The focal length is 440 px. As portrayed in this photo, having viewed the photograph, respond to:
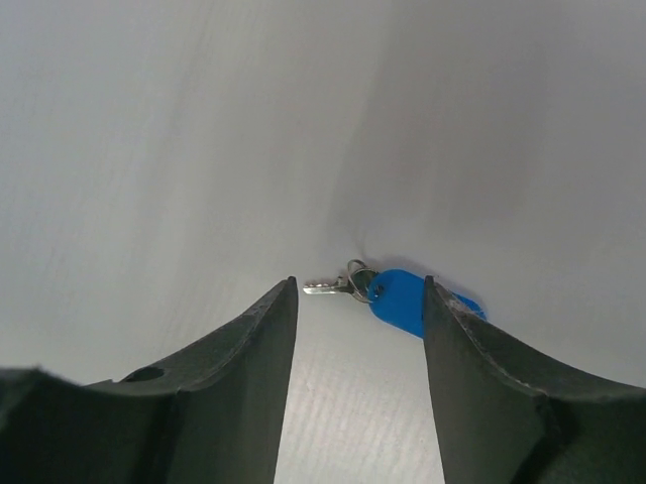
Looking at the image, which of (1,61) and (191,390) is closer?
(191,390)

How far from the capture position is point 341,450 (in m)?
0.184

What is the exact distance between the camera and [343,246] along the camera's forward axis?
174 millimetres

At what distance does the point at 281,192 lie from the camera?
0.580 ft

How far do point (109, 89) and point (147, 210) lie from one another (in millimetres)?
51

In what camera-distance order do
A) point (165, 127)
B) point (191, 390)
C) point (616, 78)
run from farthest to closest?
1. point (165, 127)
2. point (616, 78)
3. point (191, 390)

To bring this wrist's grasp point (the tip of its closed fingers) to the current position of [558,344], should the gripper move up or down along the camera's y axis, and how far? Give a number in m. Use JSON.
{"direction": "down", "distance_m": 0.024}

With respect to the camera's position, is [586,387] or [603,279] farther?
[603,279]

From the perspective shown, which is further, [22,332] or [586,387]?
[22,332]

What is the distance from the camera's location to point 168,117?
0.182 meters

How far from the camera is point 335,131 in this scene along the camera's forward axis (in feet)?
0.559

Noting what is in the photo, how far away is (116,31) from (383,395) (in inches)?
7.22

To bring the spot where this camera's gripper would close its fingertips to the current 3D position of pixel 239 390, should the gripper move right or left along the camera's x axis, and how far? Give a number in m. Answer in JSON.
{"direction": "left", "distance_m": 0.027}

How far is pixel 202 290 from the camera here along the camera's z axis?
7.36 inches

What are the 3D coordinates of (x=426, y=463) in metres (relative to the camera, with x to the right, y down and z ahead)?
(0.043, 0.093, 0.178)

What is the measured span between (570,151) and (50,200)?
213mm

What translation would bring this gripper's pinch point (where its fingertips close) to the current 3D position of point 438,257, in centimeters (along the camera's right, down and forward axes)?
(3.3, -1.1, 1.9)

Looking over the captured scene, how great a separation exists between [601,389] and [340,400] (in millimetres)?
130

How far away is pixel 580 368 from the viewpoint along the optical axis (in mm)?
163

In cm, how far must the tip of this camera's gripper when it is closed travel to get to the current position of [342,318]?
3.2

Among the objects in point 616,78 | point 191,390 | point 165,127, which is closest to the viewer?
point 191,390

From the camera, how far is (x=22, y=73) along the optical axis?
0.191 m

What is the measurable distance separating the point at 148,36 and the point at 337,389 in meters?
0.162

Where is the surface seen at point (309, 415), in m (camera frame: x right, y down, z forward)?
(-0.005, 0.073, 0.184)

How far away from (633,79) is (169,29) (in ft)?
0.588

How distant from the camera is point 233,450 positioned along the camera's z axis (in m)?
0.077

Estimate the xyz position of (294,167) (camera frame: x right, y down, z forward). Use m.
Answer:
(-0.011, -0.029, 0.175)
